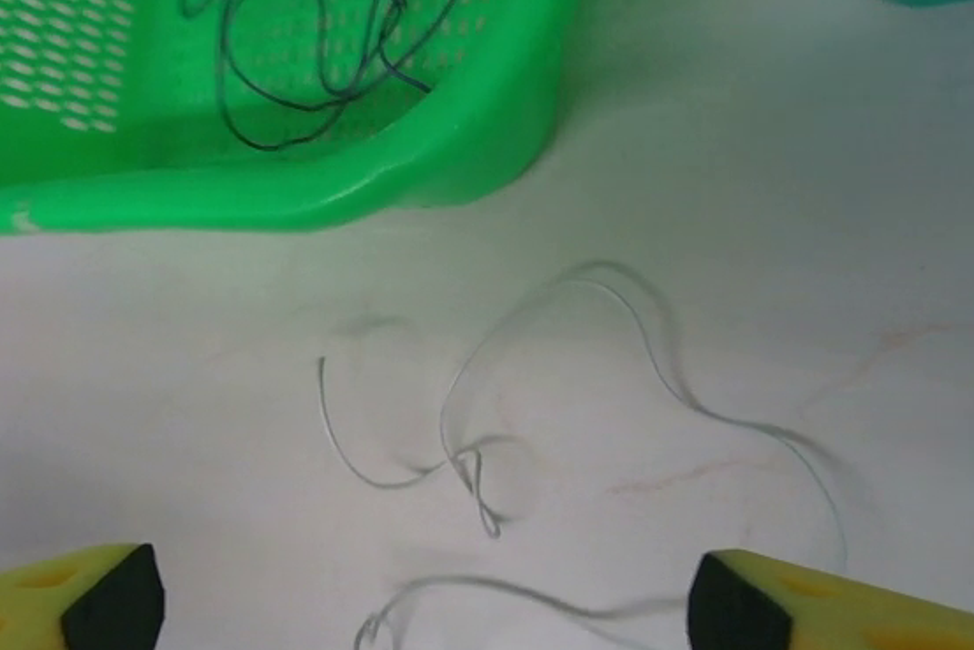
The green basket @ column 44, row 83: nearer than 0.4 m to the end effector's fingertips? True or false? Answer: True
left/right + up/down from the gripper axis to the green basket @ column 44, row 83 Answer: 0.158 m to the left / 0.037 m up
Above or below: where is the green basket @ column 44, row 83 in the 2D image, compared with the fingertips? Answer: Above
